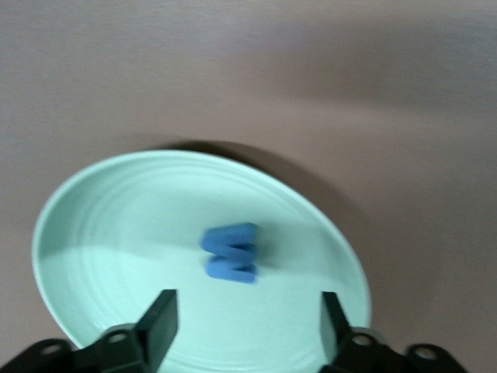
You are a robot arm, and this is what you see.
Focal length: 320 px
Prompt: Locate the blue letter and estimate the distance from the camera (cm).
Response: (231, 253), 18.6 centimetres

Prompt: Point to a pale mint green plate.
Response: (100, 230)

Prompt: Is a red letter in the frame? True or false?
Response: false

